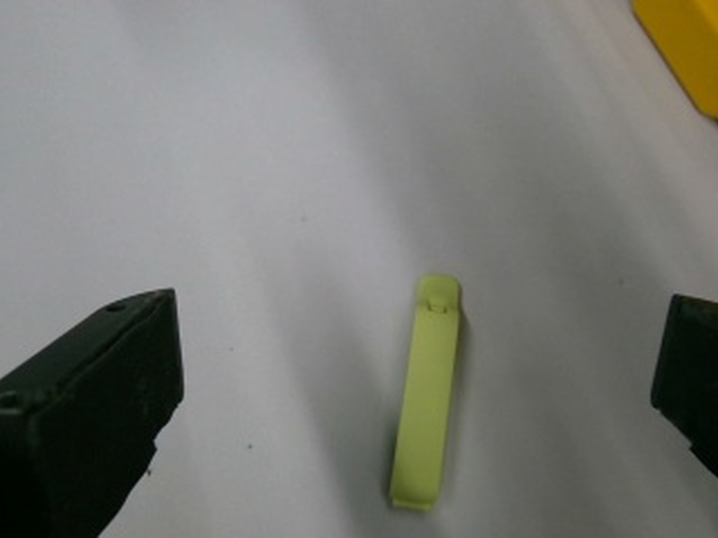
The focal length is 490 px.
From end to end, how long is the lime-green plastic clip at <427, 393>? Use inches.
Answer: It's 2.7 in long.
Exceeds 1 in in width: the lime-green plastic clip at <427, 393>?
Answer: No
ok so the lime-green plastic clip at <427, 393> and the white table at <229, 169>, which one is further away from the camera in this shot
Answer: The white table is farther.
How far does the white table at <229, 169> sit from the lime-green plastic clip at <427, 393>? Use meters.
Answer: ~0.101 m
